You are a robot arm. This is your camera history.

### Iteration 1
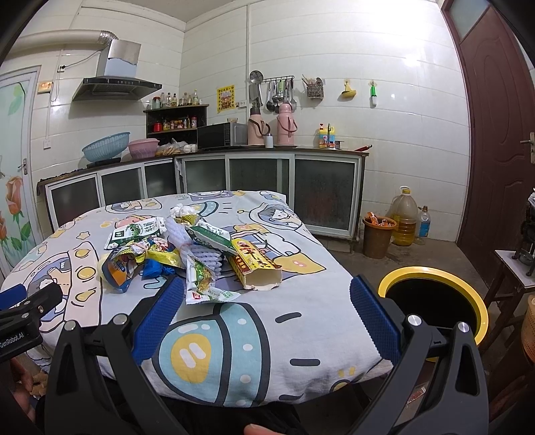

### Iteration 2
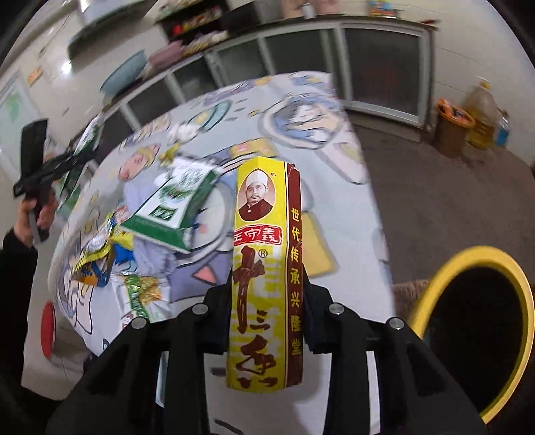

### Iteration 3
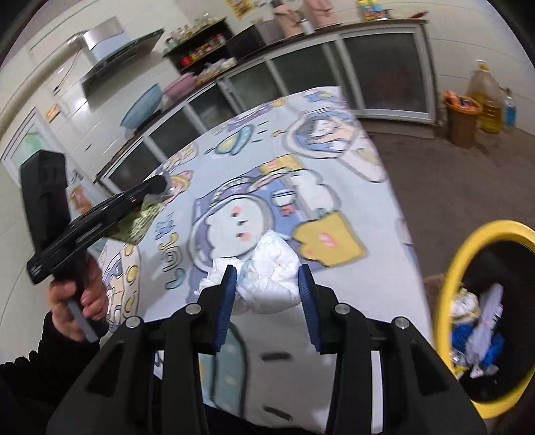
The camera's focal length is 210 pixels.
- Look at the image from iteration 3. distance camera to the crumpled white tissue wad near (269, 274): 0.4 ft
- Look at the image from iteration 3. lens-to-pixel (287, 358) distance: 0.5 ft
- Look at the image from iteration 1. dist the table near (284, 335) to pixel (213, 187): 5.9 ft
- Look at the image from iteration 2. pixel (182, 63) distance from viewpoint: 4.3 ft
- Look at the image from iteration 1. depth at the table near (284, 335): 0.7 ft
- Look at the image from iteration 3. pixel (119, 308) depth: 1.1 ft
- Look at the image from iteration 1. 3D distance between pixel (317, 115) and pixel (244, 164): 2.9 ft
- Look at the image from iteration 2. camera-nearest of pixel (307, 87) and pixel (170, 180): pixel (170, 180)
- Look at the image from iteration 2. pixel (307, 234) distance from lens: 0.7 ft
